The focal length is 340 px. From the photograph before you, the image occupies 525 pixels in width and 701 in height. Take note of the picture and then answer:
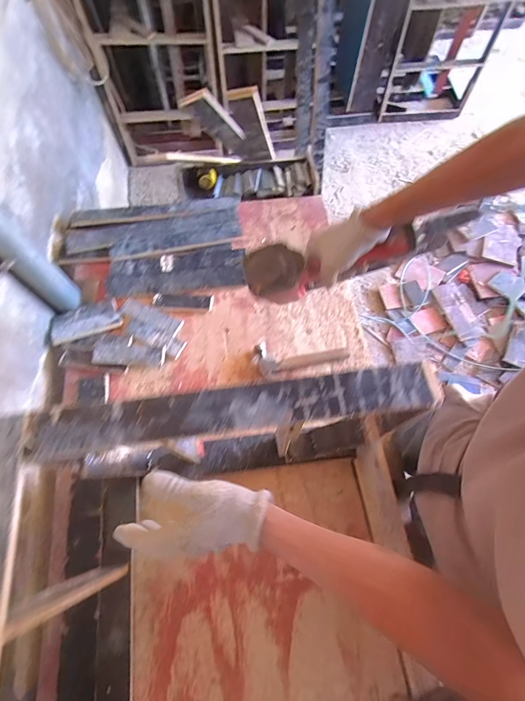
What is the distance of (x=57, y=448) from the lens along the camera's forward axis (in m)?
0.411

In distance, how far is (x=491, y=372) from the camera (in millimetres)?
1580

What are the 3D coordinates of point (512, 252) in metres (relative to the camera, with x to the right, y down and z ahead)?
(1.309, -0.512, 1.777)

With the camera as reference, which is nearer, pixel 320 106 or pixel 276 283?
pixel 276 283

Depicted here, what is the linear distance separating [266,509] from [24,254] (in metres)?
0.763

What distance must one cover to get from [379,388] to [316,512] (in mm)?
431

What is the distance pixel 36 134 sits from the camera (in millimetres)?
1004

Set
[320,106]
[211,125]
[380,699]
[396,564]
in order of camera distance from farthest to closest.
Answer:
[320,106] > [211,125] > [380,699] > [396,564]

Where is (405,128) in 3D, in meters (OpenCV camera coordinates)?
(0.880, -1.361, 2.087)

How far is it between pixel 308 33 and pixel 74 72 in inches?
38.58

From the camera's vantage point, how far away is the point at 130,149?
1846 millimetres

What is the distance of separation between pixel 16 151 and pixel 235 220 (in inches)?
23.48

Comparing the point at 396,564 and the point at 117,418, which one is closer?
the point at 396,564

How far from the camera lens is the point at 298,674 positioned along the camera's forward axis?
2.109 feet

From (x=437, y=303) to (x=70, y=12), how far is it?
1.937 m

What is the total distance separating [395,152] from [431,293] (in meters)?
0.996

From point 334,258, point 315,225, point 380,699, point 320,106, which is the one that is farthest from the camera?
point 320,106

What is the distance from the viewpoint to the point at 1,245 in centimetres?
71.3

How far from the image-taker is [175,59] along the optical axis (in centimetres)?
163.8

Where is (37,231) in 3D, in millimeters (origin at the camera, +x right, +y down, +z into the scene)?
(-612, -325, 926)

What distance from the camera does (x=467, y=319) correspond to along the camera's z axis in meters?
1.674

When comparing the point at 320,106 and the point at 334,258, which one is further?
the point at 320,106

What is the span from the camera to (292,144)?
6.434 ft
